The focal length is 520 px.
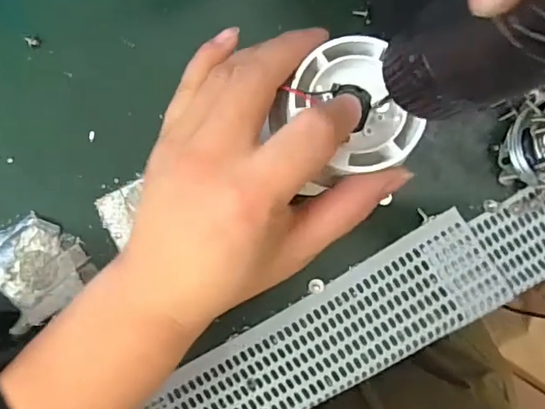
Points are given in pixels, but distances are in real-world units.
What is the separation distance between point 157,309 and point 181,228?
0.035 m

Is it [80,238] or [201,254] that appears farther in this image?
[80,238]

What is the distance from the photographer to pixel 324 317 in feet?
0.969

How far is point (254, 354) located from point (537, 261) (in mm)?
156

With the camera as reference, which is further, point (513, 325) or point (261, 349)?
point (513, 325)

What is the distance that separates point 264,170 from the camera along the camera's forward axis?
18.6 cm

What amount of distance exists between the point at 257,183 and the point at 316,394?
5.98 inches

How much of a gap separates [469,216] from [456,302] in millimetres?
46

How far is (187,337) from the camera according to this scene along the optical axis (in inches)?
8.79

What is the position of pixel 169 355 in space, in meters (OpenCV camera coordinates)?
(-0.044, 0.063, 0.220)

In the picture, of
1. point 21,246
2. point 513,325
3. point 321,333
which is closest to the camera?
point 21,246

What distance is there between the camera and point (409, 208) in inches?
11.82

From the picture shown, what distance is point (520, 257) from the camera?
308 mm

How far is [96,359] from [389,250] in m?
0.165

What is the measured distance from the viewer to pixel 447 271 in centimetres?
30.3

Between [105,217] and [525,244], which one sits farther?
[525,244]

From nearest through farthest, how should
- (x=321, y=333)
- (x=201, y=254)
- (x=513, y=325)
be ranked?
(x=201, y=254)
(x=321, y=333)
(x=513, y=325)

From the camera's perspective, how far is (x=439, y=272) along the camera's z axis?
30.3 centimetres

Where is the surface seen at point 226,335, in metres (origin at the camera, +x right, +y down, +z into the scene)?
(-0.026, 0.070, 0.287)

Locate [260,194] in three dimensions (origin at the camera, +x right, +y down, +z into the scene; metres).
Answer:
(-0.005, -0.004, 0.186)

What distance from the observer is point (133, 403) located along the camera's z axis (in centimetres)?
22.1

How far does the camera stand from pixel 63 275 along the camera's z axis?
0.275 meters

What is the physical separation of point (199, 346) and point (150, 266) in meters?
0.088
